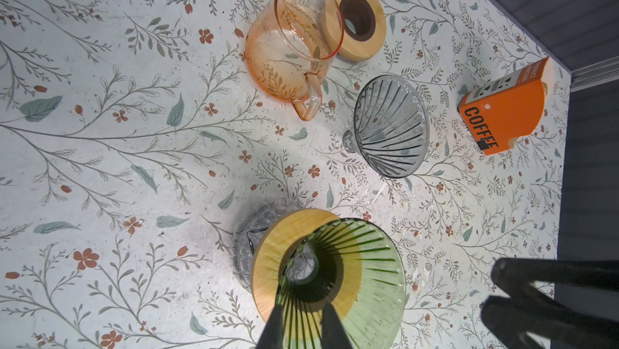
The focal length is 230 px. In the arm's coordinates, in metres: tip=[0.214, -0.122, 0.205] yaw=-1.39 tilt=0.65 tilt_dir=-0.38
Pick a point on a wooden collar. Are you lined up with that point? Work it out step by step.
Wooden collar: pixel (268, 265)
Where the gripper would land if it went straight down: (255, 265)
Gap right in the image: about 0.010 m
Gap up in the image: about -0.001 m
Image right, in the arm's axes = (cos(yaw), sin(yaw)) = (cos(-1.39), sin(-1.39)) = (0.180, -0.984)
Image up, in the arm's axes = (-sin(yaw), cos(yaw)) = (0.984, 0.180)
Move = gap right * image right + gap up * image up = 0.010 * (0.180, -0.984) + (-0.001) * (0.984, 0.180) = (0.001, -0.010) m
Goal = tip + move = (0.214, -0.122) + (0.001, -0.010) = (0.215, -0.132) m
Distance to move = sqrt(0.001^2 + (-0.010)^2) = 0.010 m
Lined up (within 0.02 m)? 0.010 < 0.02, so yes
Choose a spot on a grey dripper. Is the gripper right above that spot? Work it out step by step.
Grey dripper: pixel (390, 126)
Where the gripper would land if it went straight down: (255, 265)
Gap right in the image: about 0.188 m
Gap up in the image: about 0.137 m
Image right, in the arm's axes = (cos(yaw), sin(yaw)) = (cos(-1.39), sin(-1.39)) = (0.180, -0.984)
Image up, in the arm's axes = (-sin(yaw), cos(yaw)) = (0.984, 0.180)
Move = gap right * image right + gap up * image up = 0.188 * (0.180, -0.984) + 0.137 * (0.984, 0.180) = (0.169, -0.160) m
Goal = tip + move = (0.214, -0.122) + (0.169, -0.160) = (0.383, -0.282) m
Distance to move = sqrt(0.169^2 + (-0.160)^2) = 0.233 m
Lined up (within 0.02 m)? 0.233 >= 0.02, so no
